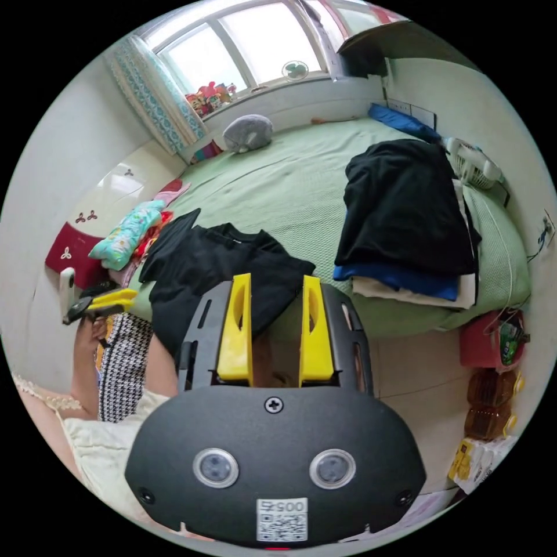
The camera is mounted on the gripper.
### Estimate the real-world distance between the spot at pixel 205,169 and the spot at pixel 393,220. Measure in millimetres. Number only.
1566

### What is the Euclidean distance between the spot at pixel 163,233 and the spot at pixel 140,240? Measure in millimetres. Number only.
220

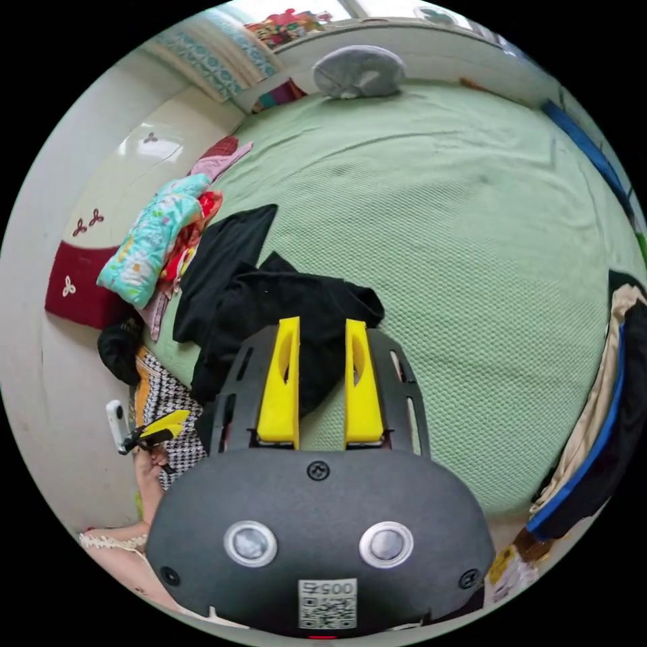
### Estimate the real-world distance between the spot at pixel 424,238 and the spot at pixel 395,169. Measure in millimetres. Number only.
184

### What is the Euclidean distance between the spot at pixel 423,203 and the spot at pixel 288,254? Measure in millimetres. Number only.
256

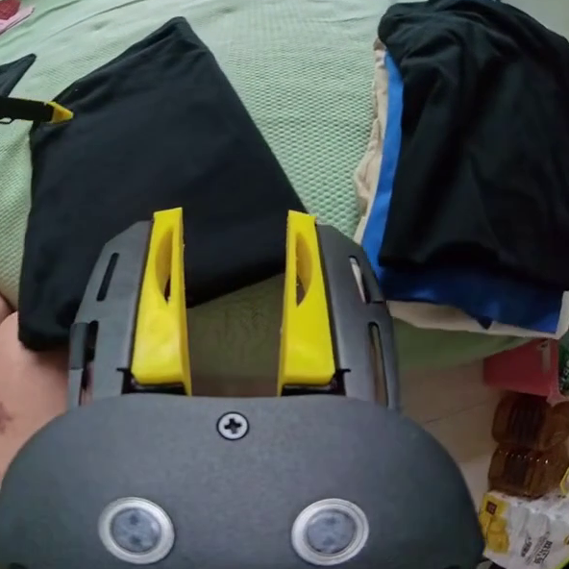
### Estimate the real-world distance between the spot at pixel 436,33 and the spot at pixel 439,188. Measure in millimetres. Number only.
137

### What is the Euclidean distance between the spot at pixel 109,83 and the spot at pixel 444,137? Measure in millimetres. Number only.
400

